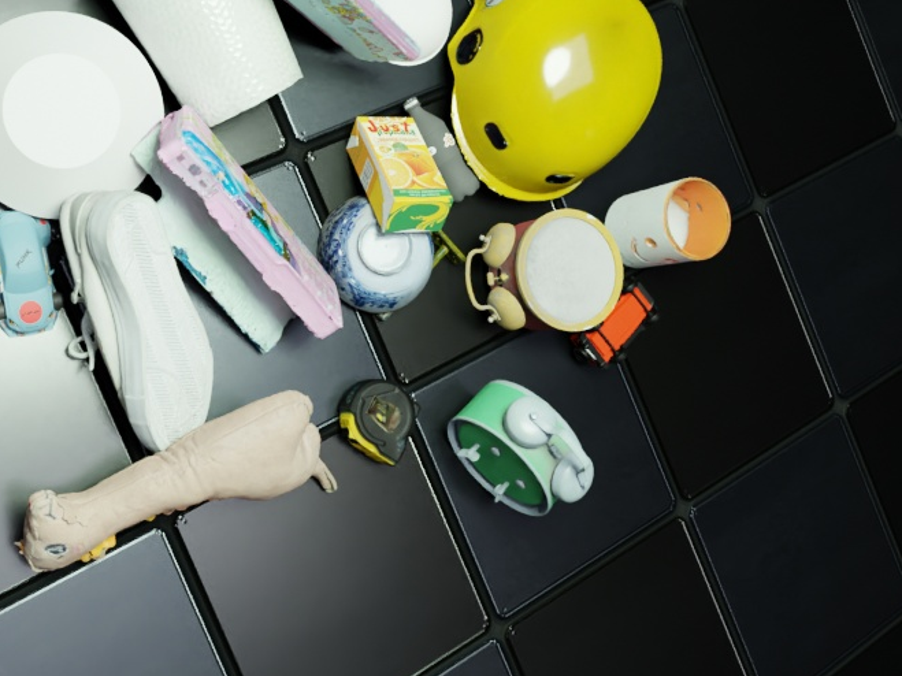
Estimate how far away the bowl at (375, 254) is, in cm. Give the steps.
Edges: (322, 229), (426, 286)
Actual size ~ 11.0 cm
Size in the image = sqrt((426 - 322)**2 + (286 - 229)**2) = 119 px
Focal length ~ 1260 px
Distance from the camera = focal length * actual size / size in the image = 1260 * 11.0 / 119 = 116.5 cm
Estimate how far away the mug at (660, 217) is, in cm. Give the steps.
Edges: (604, 223), (731, 223)
Actual size ~ 13.1 cm
Size in the image = 731 - 604 = 127 px
Distance from the camera = focal length * actual size / size in the image = 1260 * 13.1 / 127 = 130.0 cm
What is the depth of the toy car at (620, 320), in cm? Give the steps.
Edges: (581, 359), (651, 295)
Actual size ~ 9.7 cm
Size in the image = sqrt((651 - 581)**2 + (359 - 295)**2) = 95 px
Distance from the camera = focal length * actual size / size in the image = 1260 * 9.7 / 95 = 128.7 cm
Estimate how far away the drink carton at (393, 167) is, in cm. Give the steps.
Edges: (374, 116), (424, 231)
Actual size ~ 11.7 cm
Size in the image = sqrt((424 - 374)**2 + (231 - 116)**2) = 125 px
Distance from the camera = focal length * actual size / size in the image = 1260 * 11.7 / 125 = 117.9 cm
